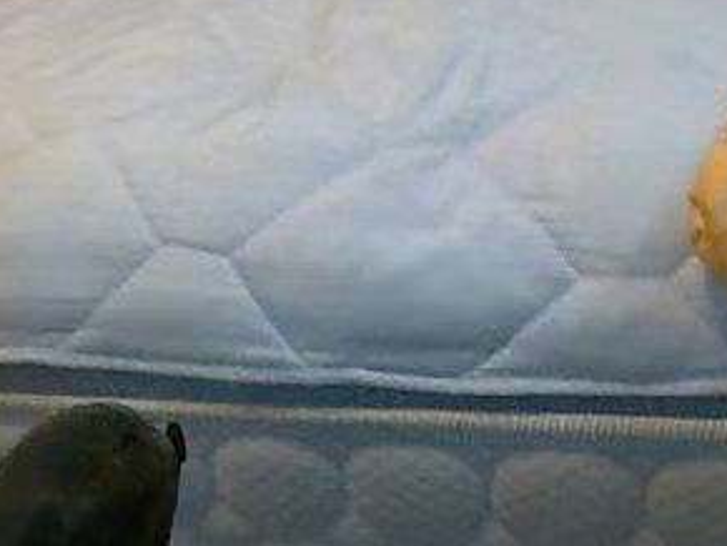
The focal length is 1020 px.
Q1. Depth reading at the spot at <221, 381>?
[A] 45 cm
[B] 32 cm
A1. A

Q2. Do you think the spot at <535, 311> or the spot at <648, 51> is closer to the camera?
[A] the spot at <535, 311>
[B] the spot at <648, 51>
A2. A

Q3. Estimate the camera's range to the spot at <369, 169>.
[A] 90 cm
[B] 175 cm
[C] 24 cm
[D] 46 cm
A3. D

Q4. What is the depth value of the spot at <284, 216>?
[A] 46 cm
[B] 10 cm
[C] 21 cm
[D] 99 cm
A4. A

Q5. What depth does the camera see the spot at <274, 239> at?
[A] 45 cm
[B] 22 cm
A5. A

